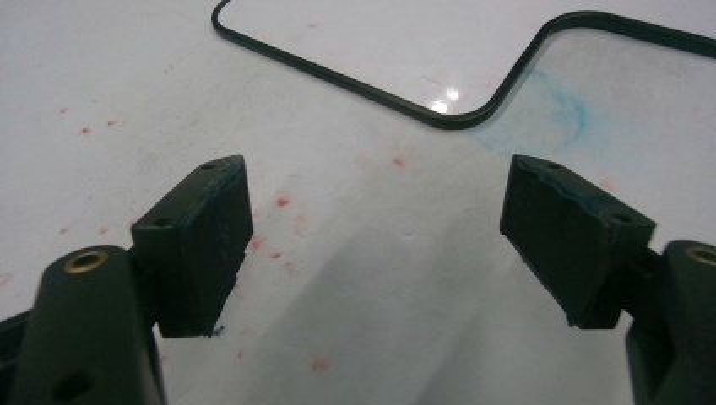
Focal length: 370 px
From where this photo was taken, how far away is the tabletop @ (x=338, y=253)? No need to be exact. Estimated at 12 cm.
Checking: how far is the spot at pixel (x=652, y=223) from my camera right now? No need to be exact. Maybe 7 cm.
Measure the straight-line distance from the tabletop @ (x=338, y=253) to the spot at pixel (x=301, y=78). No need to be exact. Best guess: 9 cm.
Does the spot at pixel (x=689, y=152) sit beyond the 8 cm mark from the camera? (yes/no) Yes.
